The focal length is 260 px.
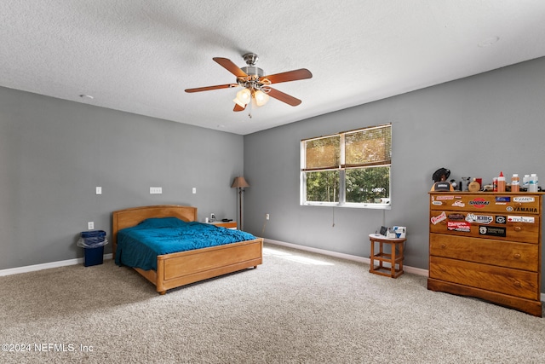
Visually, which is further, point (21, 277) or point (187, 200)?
point (187, 200)

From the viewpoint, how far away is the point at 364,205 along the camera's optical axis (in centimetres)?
429

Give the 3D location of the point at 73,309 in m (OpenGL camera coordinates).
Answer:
(-1.93, -1.23, -2.56)

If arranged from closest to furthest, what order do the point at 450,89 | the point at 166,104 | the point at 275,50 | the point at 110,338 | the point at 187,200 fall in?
1. the point at 110,338
2. the point at 275,50
3. the point at 450,89
4. the point at 166,104
5. the point at 187,200

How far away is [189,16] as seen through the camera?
2137 mm

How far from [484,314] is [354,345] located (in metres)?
1.45

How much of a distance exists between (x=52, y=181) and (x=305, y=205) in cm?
411

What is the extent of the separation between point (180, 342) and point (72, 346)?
78 cm

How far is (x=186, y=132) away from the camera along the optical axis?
5.46m

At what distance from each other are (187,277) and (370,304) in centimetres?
206

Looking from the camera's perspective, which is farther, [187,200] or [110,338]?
[187,200]

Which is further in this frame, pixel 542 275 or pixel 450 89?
pixel 450 89

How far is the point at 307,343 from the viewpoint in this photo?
2023 millimetres

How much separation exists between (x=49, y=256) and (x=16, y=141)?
5.58ft

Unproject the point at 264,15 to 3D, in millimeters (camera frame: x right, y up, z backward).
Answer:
(-65, 1337, -2129)

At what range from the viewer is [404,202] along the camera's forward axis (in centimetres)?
378

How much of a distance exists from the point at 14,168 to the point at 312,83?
4.23 meters

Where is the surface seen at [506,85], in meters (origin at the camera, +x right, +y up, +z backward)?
(2.65, 1.09, -3.00)

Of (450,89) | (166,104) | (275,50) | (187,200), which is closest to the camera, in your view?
(275,50)

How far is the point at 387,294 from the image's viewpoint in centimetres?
294

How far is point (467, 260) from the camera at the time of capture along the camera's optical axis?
283 cm

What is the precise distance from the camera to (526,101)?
2.88m

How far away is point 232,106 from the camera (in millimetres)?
4340
